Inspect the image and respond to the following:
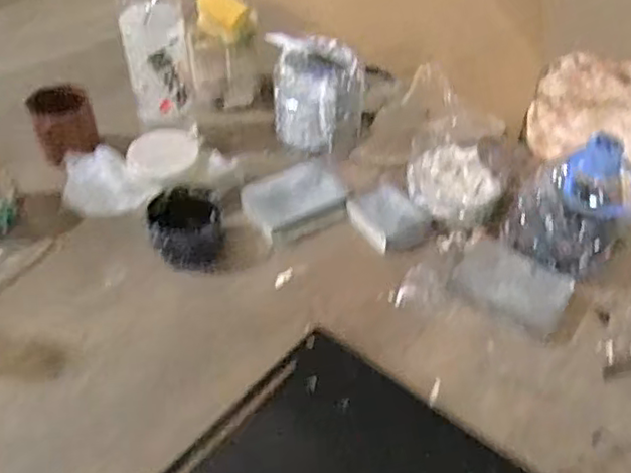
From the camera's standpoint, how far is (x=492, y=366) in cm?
56.1

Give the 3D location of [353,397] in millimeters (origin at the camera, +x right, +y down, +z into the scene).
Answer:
(31, 131, 529)

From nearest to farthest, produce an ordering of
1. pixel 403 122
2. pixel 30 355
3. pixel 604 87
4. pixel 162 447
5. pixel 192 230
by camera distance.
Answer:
1. pixel 162 447
2. pixel 30 355
3. pixel 192 230
4. pixel 604 87
5. pixel 403 122

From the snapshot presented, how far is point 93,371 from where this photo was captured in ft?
1.833

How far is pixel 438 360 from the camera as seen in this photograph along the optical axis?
568 millimetres

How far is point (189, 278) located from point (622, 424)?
0.400 meters

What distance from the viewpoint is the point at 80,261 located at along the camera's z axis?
0.641 metres

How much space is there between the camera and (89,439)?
51.2 cm

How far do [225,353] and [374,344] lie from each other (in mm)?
132

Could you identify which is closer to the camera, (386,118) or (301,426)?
(301,426)

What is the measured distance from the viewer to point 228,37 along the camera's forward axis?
30.09 inches

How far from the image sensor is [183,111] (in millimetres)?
728

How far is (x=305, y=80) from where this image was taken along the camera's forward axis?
710mm

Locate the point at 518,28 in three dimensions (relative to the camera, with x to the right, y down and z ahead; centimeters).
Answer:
(24.3, -24.9, 77.1)

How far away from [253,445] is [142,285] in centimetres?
20.2

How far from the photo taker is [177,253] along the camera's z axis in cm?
63.0

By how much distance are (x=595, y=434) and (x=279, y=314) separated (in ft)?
0.936

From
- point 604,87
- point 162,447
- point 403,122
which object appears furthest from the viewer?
point 403,122

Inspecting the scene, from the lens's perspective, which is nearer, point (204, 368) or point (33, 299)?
point (204, 368)

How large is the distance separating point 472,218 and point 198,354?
0.307 m

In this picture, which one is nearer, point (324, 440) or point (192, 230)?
point (324, 440)

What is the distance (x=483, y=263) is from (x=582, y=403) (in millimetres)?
154

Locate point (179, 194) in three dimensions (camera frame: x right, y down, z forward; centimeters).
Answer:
(-13.2, -4.1, 63.7)
